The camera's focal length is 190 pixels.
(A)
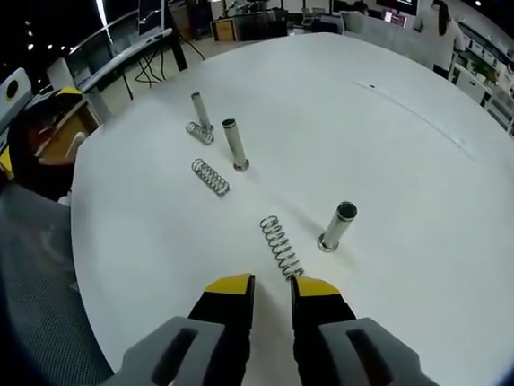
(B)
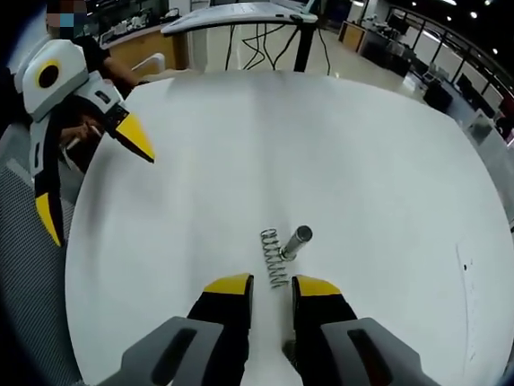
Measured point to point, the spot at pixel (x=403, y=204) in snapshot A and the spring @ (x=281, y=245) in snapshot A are 13.0 cm apart.
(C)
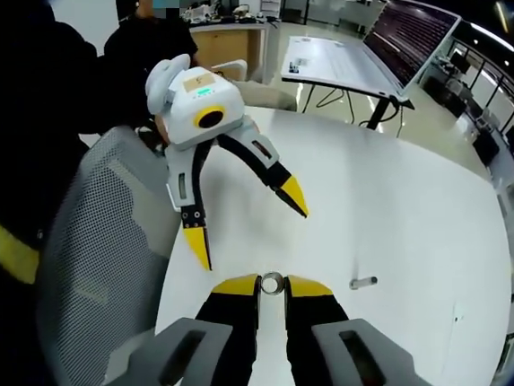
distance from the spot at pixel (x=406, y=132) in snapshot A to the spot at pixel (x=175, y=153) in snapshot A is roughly 32.9 cm
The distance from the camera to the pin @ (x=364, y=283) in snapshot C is 20.2 cm.
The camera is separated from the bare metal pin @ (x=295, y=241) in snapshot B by 12.2 cm.
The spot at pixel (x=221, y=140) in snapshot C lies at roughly 20.3 cm from the camera.
